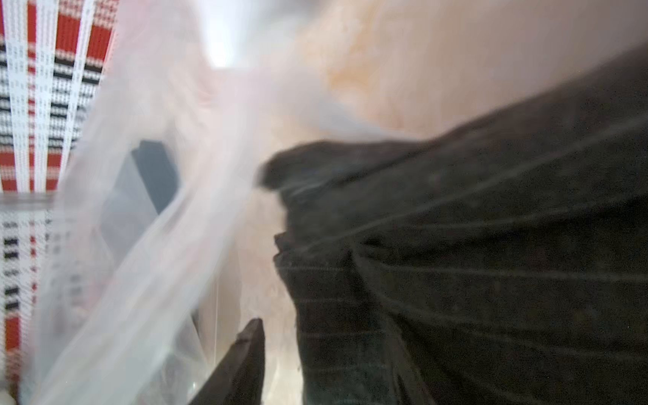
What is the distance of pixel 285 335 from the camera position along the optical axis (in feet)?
0.539

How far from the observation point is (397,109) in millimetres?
110

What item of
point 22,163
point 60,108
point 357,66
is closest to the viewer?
point 357,66

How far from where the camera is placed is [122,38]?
14.50 inches

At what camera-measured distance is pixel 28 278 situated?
24.55 inches

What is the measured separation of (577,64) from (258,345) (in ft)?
0.432

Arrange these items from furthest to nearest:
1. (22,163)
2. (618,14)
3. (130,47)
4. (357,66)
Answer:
1. (22,163)
2. (130,47)
3. (357,66)
4. (618,14)

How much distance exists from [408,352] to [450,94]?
86mm

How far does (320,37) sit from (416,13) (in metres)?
0.052

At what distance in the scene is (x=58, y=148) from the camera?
0.537 metres

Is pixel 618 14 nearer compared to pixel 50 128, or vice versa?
pixel 618 14

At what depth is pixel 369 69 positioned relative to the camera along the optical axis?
0.383 feet

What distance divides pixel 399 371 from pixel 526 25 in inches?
4.47

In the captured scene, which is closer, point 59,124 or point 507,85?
point 507,85

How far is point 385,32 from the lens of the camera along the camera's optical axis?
4.35 inches

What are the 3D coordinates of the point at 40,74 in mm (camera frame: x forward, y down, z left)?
(386, -186, 444)

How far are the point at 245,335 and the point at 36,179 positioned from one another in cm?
85.6

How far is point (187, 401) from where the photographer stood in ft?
0.831

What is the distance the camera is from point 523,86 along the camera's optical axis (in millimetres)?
82

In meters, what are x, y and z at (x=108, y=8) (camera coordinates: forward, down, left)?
(0.334, -0.246, 0.294)

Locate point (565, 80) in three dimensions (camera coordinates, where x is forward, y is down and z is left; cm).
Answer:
(7.6, -3.4, -7.2)
